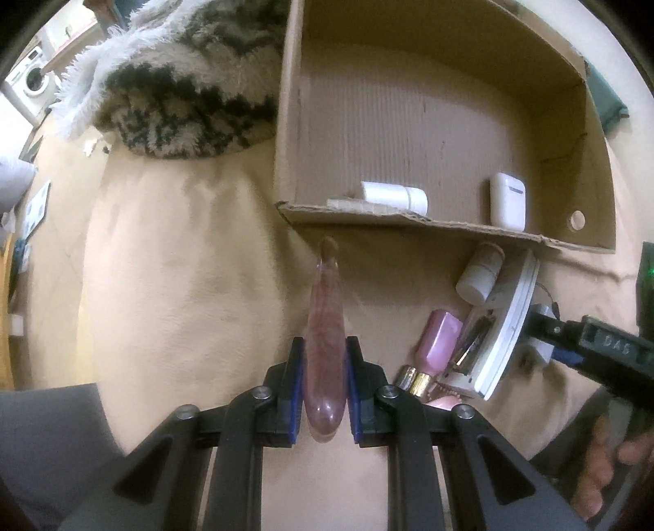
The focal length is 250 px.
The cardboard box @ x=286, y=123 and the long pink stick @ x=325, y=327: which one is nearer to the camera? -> The cardboard box
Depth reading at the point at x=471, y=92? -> 16.8 centimetres
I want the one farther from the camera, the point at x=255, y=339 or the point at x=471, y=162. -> The point at x=471, y=162
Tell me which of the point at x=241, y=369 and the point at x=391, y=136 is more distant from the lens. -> The point at x=391, y=136
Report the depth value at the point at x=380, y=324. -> 15.7 centimetres
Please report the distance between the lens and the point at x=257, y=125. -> 16.4 centimetres
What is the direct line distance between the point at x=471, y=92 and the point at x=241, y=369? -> 31.5 centimetres
